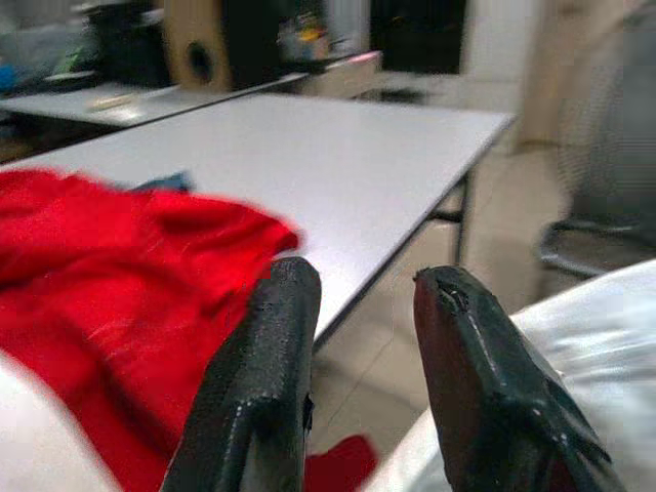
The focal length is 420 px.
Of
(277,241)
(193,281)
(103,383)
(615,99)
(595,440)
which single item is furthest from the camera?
(615,99)

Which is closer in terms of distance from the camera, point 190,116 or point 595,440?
point 595,440

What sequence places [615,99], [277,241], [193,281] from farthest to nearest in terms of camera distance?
1. [615,99]
2. [277,241]
3. [193,281]

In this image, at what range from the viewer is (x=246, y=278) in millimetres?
351

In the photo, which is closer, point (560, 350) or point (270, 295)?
point (270, 295)

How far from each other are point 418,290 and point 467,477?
0.042 metres

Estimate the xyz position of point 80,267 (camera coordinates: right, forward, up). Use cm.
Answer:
(-14.4, 23.3, -1.1)

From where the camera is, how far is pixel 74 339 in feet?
0.609

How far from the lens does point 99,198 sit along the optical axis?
31.9 centimetres

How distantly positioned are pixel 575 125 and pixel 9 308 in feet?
3.263

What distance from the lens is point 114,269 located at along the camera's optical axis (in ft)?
0.795

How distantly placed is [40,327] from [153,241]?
10.6 cm

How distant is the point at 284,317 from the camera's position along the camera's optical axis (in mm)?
72

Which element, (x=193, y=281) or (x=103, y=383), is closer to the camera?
(x=103, y=383)

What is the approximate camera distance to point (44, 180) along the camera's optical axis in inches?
13.33

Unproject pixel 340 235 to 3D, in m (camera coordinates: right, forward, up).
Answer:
(0.008, 0.466, 0.014)

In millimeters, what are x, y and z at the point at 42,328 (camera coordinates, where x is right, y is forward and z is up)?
(-134, 189, -37)

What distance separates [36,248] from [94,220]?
49 mm

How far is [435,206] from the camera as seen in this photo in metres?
0.533

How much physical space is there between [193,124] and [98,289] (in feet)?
2.448

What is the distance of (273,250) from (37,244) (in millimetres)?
202

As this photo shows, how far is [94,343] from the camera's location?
0.184 meters

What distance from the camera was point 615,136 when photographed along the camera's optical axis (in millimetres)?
849
